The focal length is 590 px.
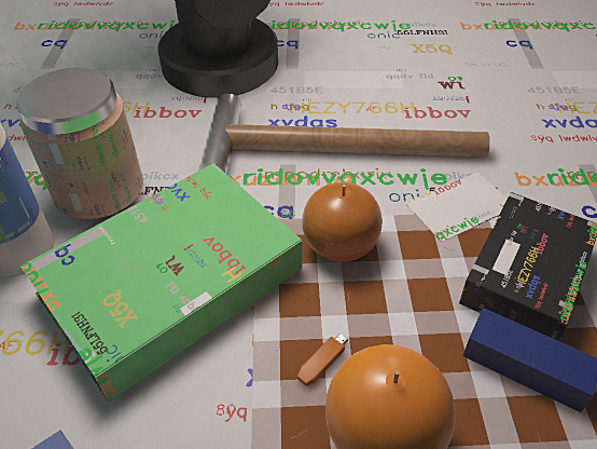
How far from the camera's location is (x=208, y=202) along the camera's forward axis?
49.3cm

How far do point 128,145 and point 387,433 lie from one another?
322 millimetres

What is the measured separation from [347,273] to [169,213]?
154 mm

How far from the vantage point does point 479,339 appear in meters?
0.41

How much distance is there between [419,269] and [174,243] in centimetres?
20.0

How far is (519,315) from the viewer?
43.4cm

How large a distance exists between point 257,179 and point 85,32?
1.200ft

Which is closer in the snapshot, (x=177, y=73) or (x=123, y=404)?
(x=123, y=404)

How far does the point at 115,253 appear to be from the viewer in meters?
0.46

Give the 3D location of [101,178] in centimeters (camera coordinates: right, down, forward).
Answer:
(-16.5, -3.9, 49.5)

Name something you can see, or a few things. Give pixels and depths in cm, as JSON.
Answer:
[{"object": "box", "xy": [531, 266], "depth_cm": 44.8}, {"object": "block", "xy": [533, 359], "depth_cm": 40.2}, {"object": "hammer", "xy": [329, 138], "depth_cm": 56.9}]

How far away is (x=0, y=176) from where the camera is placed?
1.399 feet

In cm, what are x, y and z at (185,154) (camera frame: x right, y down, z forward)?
(-11.3, -7.0, 58.9)

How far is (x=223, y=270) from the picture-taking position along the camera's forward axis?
17.49 inches

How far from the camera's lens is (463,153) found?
569 mm

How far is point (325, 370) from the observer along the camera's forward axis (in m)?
0.43
